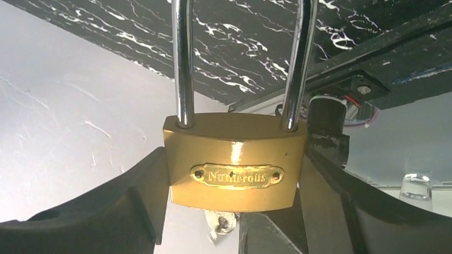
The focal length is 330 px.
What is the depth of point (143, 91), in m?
0.742
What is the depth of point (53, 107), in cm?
64.9
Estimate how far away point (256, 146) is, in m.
0.135
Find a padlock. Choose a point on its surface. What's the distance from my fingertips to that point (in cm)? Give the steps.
Where the fingertips would meet: at (223, 151), depth ≈ 14.9 cm
Padlock: at (234, 152), depth ≈ 13.5 cm
Ahead = object depth - fingertip depth = 13.5 - 14.9 = -1.4 cm
Right of the fingertips ≈ 0.5 cm
Down from the fingertips ≈ -0.1 cm
Distance = √(ahead² + right² + down²) = √((-1.4)² + 0.5² + (-0.1)²) = 1.5 cm
